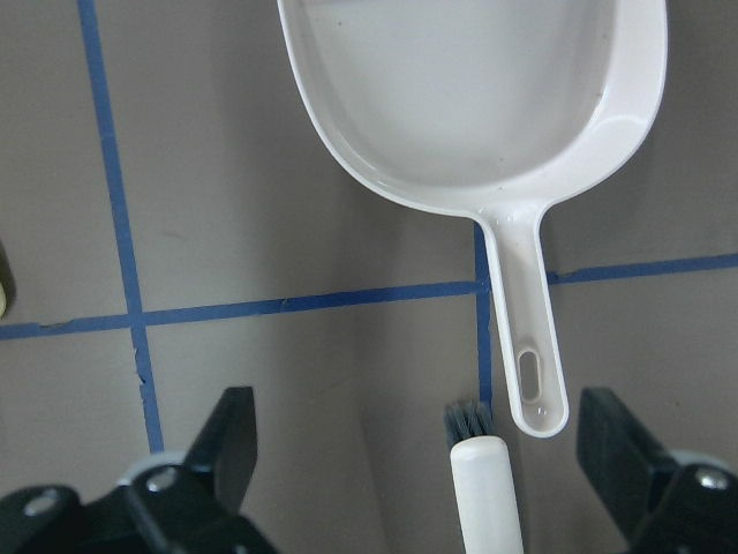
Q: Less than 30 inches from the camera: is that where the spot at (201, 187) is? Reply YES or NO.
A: YES
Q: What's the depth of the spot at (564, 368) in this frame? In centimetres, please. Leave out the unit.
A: 39.2
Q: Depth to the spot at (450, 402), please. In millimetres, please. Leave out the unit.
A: 385
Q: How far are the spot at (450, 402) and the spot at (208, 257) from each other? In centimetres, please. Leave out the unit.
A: 19.7
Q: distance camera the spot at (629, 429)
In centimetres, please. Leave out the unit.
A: 11.6
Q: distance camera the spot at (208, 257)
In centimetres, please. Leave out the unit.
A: 35.7
